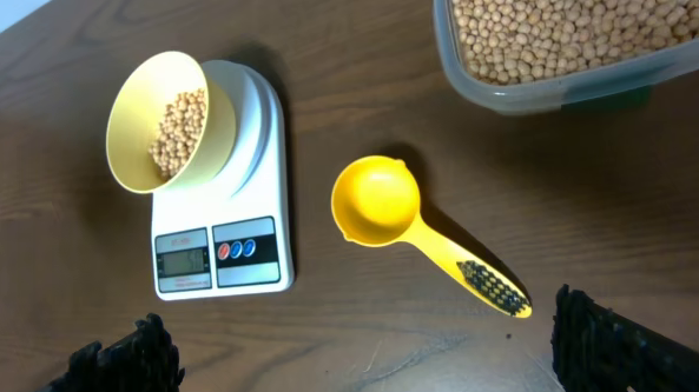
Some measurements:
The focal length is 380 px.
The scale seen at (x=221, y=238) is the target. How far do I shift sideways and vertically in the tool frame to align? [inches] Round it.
5 inches to the left, 4 inches down.
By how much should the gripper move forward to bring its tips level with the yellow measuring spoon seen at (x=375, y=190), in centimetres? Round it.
19 centimetres.
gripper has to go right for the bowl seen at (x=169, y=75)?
No.
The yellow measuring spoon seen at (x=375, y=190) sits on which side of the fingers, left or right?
Right.
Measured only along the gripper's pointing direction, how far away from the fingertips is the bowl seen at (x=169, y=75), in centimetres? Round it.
27 centimetres.
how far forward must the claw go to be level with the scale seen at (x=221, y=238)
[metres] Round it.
0.22 metres.
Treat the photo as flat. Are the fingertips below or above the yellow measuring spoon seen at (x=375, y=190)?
Below.
